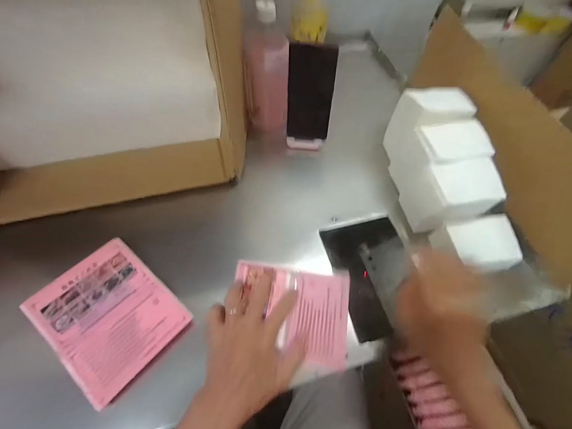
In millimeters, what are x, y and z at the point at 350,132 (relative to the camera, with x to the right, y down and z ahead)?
(139, -175, 576)

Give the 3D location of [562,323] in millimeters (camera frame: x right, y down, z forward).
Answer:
(501, 197, 482)

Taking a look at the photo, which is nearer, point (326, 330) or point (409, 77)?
point (326, 330)

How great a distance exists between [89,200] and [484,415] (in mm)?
619

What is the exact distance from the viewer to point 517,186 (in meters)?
0.392

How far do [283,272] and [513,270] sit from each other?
0.364 meters

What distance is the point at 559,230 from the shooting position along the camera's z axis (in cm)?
36.0

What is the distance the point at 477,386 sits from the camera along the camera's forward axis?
26.1 cm

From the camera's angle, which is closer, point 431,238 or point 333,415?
point 431,238

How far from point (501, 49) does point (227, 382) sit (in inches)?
44.07

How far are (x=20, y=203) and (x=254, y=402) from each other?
44.5cm

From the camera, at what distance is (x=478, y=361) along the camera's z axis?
0.260 meters

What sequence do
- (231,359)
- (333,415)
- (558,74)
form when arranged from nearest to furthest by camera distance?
(231,359), (333,415), (558,74)

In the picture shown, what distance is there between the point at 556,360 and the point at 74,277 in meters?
0.820

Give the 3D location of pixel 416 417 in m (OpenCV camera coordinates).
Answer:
(0.190, 0.293, 0.395)

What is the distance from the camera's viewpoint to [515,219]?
1.344ft

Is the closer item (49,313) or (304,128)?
(49,313)

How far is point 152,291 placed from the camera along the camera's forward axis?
0.369 meters

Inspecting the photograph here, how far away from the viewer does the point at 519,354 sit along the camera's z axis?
570 millimetres

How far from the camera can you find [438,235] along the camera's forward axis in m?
0.402

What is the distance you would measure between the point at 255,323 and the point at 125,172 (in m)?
0.386

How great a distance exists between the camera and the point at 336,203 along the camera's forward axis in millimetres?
581

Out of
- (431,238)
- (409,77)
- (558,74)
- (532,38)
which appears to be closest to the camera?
(431,238)
